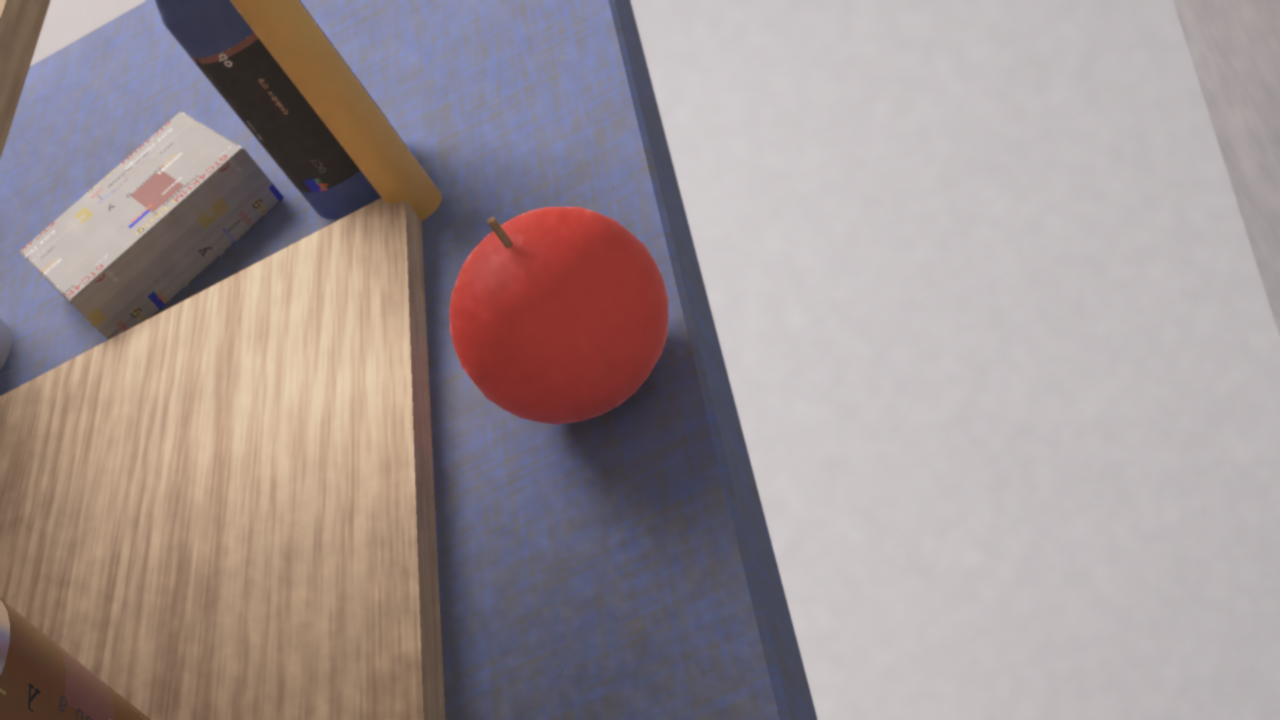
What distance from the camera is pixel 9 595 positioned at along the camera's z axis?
54.7 centimetres

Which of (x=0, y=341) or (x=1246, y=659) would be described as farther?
(x=1246, y=659)

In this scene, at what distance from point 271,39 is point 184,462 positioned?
0.15m

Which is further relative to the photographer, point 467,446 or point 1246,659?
point 1246,659

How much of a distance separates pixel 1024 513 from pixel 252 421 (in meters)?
1.13

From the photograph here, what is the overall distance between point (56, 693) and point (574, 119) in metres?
0.31

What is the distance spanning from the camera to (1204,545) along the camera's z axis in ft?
4.71

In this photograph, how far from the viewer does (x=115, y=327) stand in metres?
0.65

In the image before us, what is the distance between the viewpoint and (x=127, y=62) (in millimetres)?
858

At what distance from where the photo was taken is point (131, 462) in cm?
56.8

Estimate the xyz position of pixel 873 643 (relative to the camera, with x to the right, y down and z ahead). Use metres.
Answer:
(0.220, 0.267, 1.532)

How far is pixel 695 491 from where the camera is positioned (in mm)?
445

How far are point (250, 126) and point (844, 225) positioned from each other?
4.629 ft

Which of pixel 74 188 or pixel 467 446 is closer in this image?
pixel 467 446

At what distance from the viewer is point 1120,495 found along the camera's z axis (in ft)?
4.97

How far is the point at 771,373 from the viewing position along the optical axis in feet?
6.07

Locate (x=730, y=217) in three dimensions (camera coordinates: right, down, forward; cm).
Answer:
(11.6, -18.3, 208.4)
